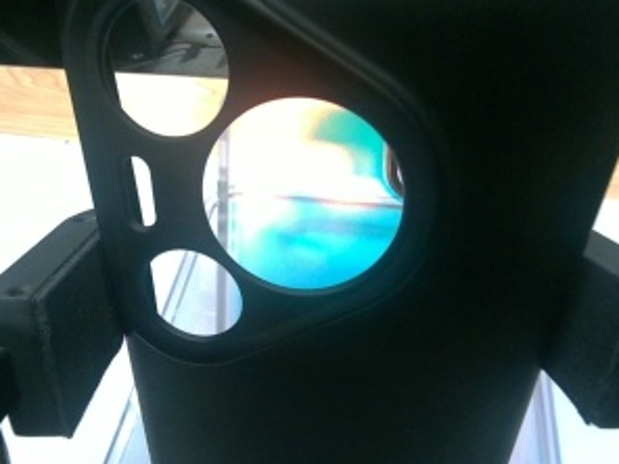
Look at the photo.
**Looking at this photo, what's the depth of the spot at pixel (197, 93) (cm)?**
The depth is 34.3 cm.

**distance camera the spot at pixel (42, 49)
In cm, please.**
133.0 cm from the camera.

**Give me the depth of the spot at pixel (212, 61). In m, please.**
The spot at pixel (212, 61) sits about 1.576 m away.

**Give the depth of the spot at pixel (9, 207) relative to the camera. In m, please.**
Maybe 0.254 m.

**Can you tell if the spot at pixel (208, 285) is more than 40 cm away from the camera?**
no

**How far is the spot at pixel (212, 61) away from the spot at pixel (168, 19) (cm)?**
My estimate is 22.9 cm.

